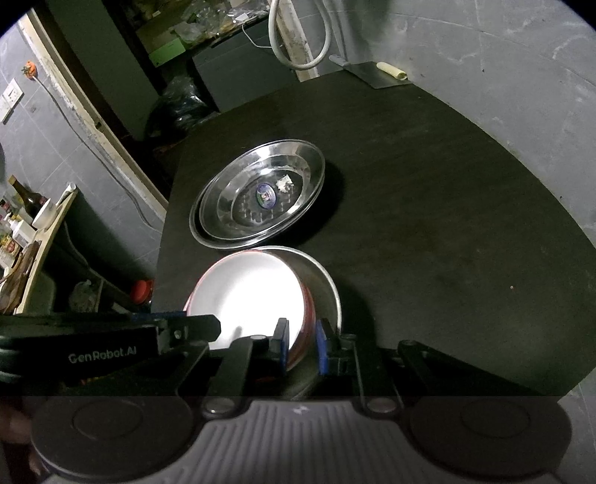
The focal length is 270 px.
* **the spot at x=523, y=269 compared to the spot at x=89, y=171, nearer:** spot at x=523, y=269
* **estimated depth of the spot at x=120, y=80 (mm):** 1253
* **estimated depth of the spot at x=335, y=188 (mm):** 303
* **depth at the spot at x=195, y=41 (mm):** 1371
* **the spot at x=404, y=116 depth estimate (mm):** 352
